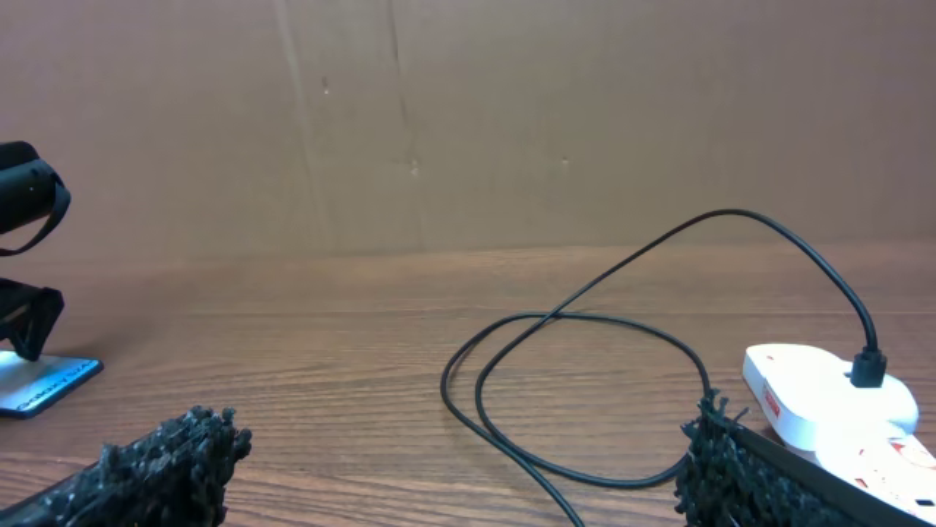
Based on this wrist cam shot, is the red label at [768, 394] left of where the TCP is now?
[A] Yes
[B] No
B

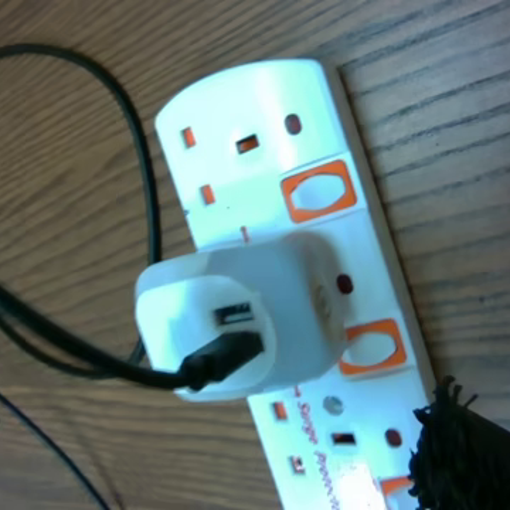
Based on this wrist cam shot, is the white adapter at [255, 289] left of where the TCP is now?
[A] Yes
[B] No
B

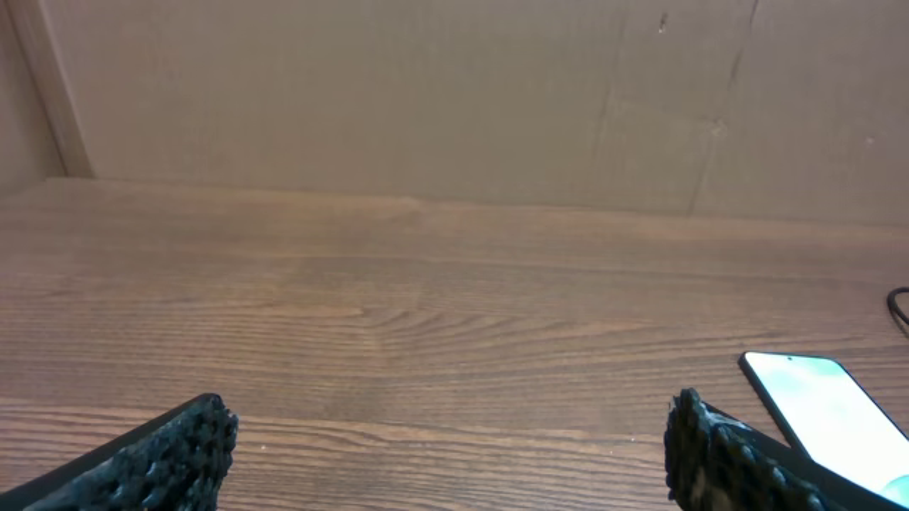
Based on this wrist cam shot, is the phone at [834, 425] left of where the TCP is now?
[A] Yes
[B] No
B

